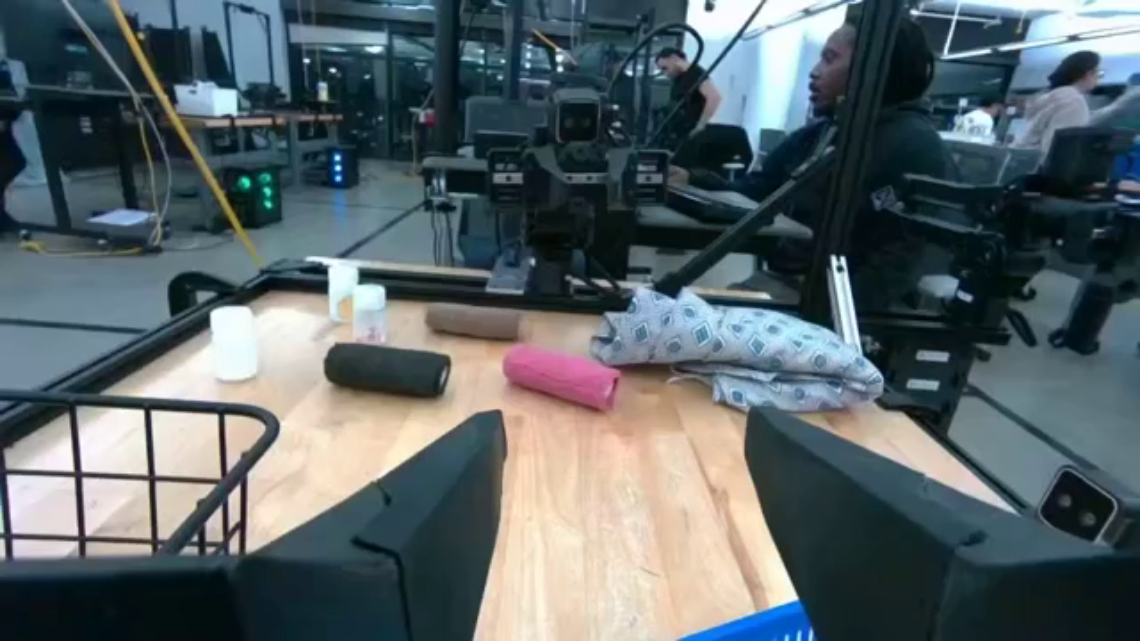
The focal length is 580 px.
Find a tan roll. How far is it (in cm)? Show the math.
Pixel: (453, 319)
Edges: (426, 317), (518, 326)
Apparent size = √((518 - 426)² + (326 - 317)²) = 92 px
True size ≈ 10.5 cm
Distance = focal length · true size / apparent size = 580 · 10.5 / 92 = 66.2 cm
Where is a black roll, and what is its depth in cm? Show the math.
Pixel: (374, 367)
Edges: (324, 362), (448, 377)
Apparent size = √((448 - 324)² + (377 - 362)²) = 125 px
True size ≈ 10.9 cm
Distance = focal length · true size / apparent size = 580 · 10.9 / 125 = 50.6 cm
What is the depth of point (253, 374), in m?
0.52
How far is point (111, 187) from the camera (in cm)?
395.5
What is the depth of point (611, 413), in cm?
50.9
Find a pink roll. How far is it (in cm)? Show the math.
Pixel: (544, 371)
Edges: (504, 357), (615, 391)
Apparent size = √((615 - 504)² + (391 - 357)²) = 116 px
True size ≈ 10.8 cm
Distance = focal length · true size / apparent size = 580 · 10.8 / 116 = 54.0 cm
